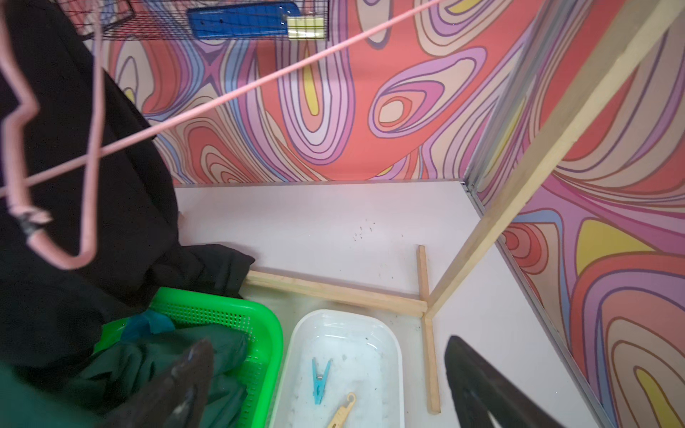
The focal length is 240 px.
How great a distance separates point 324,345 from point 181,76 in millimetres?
617

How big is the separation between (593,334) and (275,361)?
51.2 centimetres

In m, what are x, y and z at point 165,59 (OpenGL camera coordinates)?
(-0.361, 0.315, -0.522)

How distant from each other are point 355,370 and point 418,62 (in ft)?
1.934

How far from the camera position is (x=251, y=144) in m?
0.662

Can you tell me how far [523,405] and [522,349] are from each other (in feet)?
1.522

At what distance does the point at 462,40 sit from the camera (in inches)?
19.74

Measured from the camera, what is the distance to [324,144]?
2.181ft

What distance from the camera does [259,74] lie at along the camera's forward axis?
54.9 cm

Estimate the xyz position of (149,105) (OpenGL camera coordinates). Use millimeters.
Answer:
(-443, 247, -585)

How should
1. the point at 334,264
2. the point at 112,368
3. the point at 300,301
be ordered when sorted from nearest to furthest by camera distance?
the point at 112,368 → the point at 300,301 → the point at 334,264

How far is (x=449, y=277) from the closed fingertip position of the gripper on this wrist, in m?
0.295

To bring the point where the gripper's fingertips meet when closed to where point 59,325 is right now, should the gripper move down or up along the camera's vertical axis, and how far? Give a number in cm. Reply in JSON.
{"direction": "down", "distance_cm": 5.6}

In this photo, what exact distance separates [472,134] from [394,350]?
1.821ft

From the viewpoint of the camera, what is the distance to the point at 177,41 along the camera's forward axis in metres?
0.501

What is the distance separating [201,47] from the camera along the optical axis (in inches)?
20.07

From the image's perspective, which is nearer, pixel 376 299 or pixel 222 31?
pixel 222 31

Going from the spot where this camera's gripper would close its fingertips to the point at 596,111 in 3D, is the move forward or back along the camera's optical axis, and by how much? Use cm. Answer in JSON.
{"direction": "forward", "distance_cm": 5.7}

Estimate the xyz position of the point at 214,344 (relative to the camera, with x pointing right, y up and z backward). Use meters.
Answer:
(-0.179, -0.188, -0.368)

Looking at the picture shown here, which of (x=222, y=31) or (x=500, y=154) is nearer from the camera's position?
(x=222, y=31)

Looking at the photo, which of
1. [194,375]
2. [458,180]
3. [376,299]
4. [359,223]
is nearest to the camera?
[194,375]

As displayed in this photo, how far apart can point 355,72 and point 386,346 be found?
0.526 m

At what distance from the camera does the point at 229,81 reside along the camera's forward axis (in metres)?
0.557

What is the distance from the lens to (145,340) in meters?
0.324

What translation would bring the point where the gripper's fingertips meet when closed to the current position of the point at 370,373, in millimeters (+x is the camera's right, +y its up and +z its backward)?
(63, -190, -291)

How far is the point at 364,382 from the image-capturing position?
378 millimetres

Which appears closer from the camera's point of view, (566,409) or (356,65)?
(566,409)
